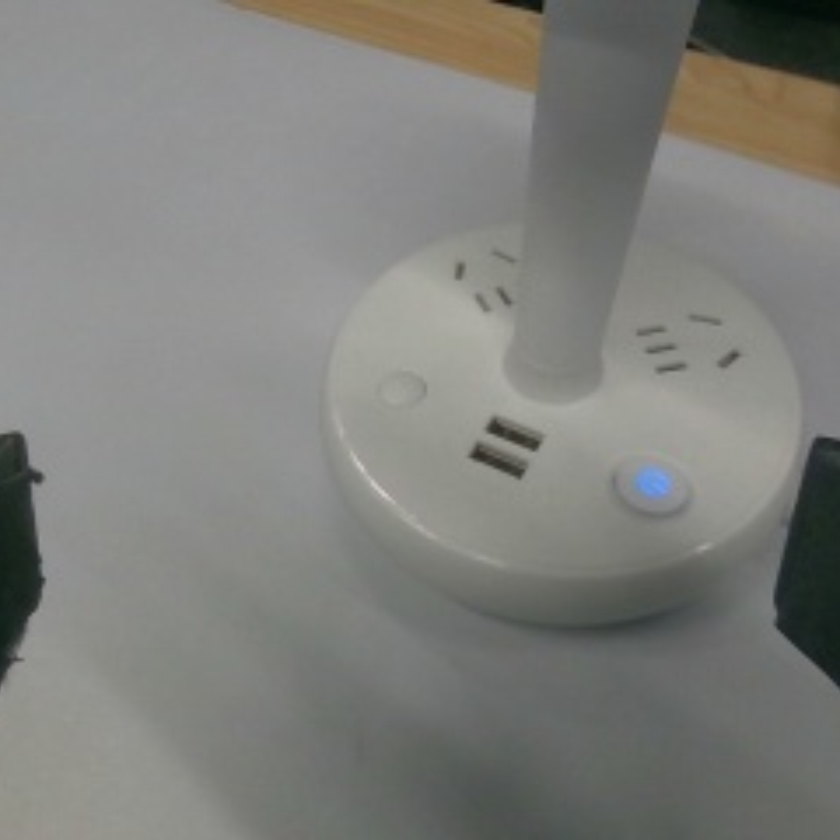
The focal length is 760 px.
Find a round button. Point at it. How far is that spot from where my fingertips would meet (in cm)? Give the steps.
Where the fingertips would meet: pixel (388, 463), depth ≈ 11.2 cm
Round button: pixel (652, 481), depth ≈ 16.8 cm
Ahead = object depth - fingertip depth = 16.8 - 11.2 = 5.6 cm
Right of the fingertips ≈ 6.3 cm
Down from the fingertips ≈ 0.7 cm
Total distance = sqrt(ahead^2 + right^2 + down^2) = sqrt(5.6^2 + 6.3^2 + 0.7^2) = 8.5 cm
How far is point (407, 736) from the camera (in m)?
0.171
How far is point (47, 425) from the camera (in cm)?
23.7
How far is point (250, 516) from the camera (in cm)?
21.0
